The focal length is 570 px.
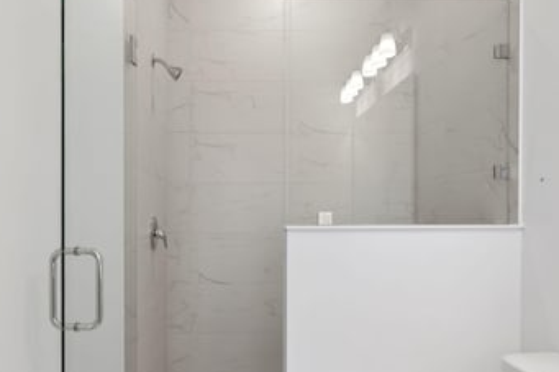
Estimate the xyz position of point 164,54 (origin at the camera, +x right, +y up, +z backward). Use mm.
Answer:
(-605, 685, -3015)

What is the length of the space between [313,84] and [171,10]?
4.27 ft

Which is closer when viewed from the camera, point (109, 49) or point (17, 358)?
point (17, 358)

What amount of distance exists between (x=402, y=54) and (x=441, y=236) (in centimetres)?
70

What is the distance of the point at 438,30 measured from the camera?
7.23ft

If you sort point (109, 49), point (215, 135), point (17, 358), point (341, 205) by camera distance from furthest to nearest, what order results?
point (215, 135) > point (341, 205) > point (109, 49) > point (17, 358)

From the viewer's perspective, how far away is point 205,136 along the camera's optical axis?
2988mm

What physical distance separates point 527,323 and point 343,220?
74 cm

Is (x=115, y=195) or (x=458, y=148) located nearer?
(x=115, y=195)

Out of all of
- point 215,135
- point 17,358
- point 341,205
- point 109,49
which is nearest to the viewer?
point 17,358

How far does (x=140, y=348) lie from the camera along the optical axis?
7.43 feet

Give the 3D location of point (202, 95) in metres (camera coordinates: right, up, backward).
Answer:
(-0.41, 0.47, -3.00)

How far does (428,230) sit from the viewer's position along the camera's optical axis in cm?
206

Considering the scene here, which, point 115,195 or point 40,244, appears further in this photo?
point 115,195

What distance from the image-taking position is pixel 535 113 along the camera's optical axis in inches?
78.2

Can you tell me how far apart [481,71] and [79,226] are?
1.56 m

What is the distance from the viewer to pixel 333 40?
2233 mm

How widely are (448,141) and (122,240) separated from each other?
1249 mm

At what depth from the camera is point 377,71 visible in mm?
2186

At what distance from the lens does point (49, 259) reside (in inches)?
55.7

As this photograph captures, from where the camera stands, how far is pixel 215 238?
10.0ft

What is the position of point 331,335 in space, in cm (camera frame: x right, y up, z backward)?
(19, -54, -202)

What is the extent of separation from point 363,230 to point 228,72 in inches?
49.0
